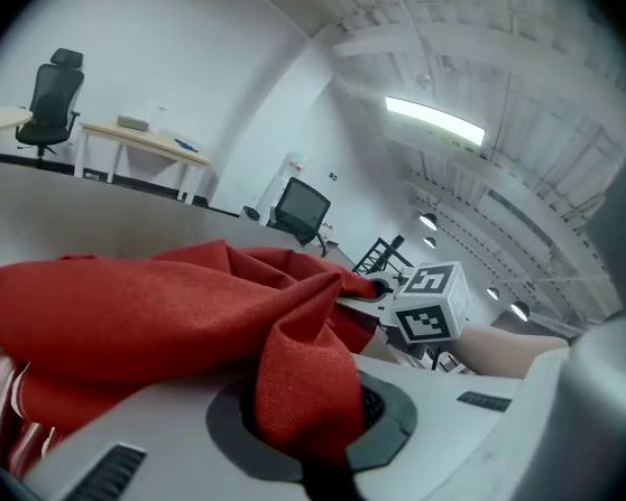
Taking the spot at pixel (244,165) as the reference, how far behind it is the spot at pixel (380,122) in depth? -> ~0.80 m.
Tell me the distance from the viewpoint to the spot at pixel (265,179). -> ~2.29 m.
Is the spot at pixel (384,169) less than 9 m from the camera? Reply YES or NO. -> YES.
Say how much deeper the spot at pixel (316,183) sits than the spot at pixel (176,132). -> ~1.65 m.
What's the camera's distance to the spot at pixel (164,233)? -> ~0.30 m.
